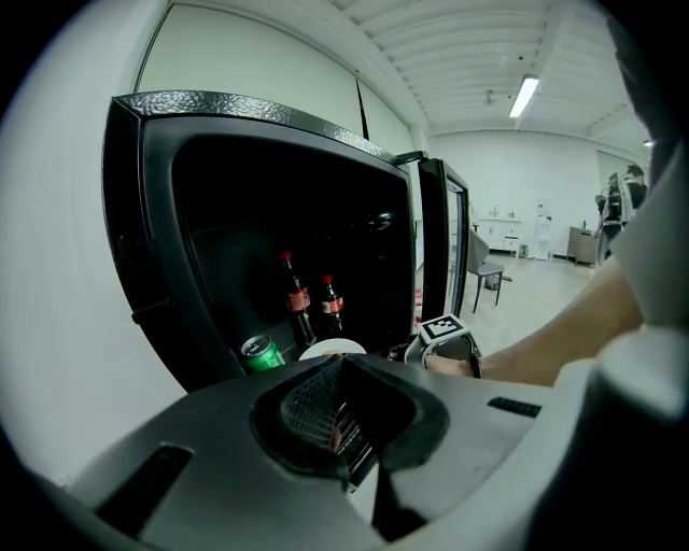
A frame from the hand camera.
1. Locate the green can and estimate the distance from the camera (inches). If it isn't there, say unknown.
x=258, y=352, 9.8 inches
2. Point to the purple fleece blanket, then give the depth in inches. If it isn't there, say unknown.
unknown
